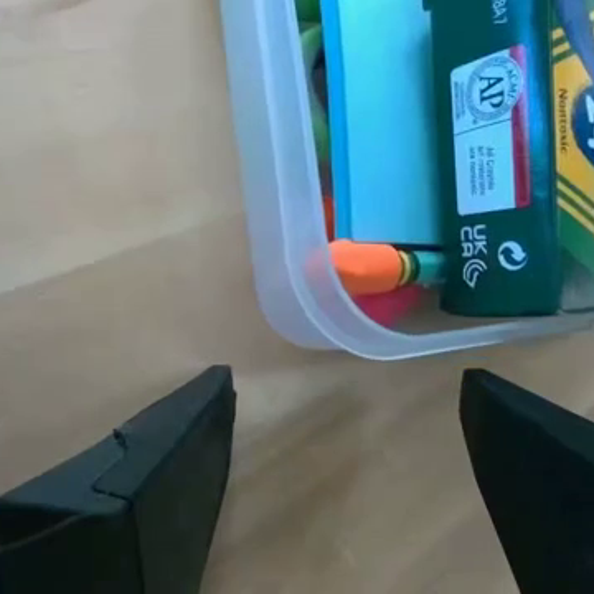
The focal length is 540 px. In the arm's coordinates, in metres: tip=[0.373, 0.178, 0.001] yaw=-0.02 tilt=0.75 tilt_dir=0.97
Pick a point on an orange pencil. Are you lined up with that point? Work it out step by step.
Orange pencil: at (365, 263)
Where the gripper would land if it went straight down: (328, 399)
Error right in the picture: about 0.001 m
Error up in the picture: about 0.027 m
Picture right, in the arm's axes = (cos(yaw), sin(yaw)) = (cos(-0.02), sin(-0.02)) = (1.000, -0.020)
Picture up, in the arm's axes = (-sin(yaw), cos(yaw)) = (0.020, 1.000)
Move = error right * picture right + error up * picture up = 0.001 * (1.000, -0.020) + 0.027 * (0.020, 1.000) = (0.002, 0.027) m
New position = tip + move = (0.373, 0.178) + (0.002, 0.027) = (0.375, 0.205) m
Distance to move = sqrt(0.002^2 + 0.027^2) = 0.027 m
Lined up (within 0.02 m)? 0.027 >= 0.02, so no
